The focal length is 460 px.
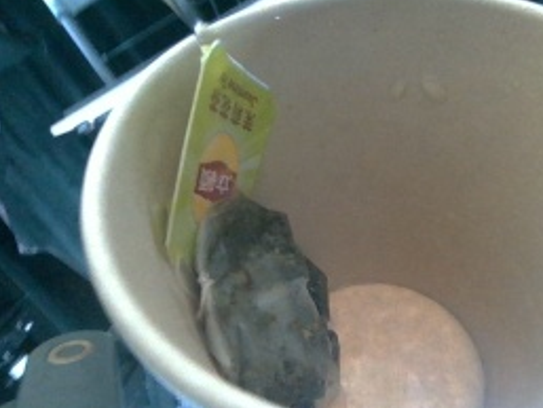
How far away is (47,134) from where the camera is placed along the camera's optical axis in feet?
6.180

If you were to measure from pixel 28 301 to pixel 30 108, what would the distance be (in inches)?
37.71

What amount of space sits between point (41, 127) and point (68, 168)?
17.5 cm

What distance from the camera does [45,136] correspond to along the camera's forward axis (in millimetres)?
1879

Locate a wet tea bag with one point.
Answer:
(265, 307)

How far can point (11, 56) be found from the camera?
5.671 feet

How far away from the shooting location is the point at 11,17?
1789mm

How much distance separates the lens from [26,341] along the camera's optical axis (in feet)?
3.757

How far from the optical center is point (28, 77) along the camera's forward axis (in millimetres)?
1843

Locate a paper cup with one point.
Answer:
[429,208]

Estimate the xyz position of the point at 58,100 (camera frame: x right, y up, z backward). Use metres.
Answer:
(-0.813, 0.398, -1.888)

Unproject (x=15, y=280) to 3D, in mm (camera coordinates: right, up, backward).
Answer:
(-603, -183, -1163)

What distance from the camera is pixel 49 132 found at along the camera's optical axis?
188.5 cm

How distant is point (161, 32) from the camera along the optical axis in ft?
6.426
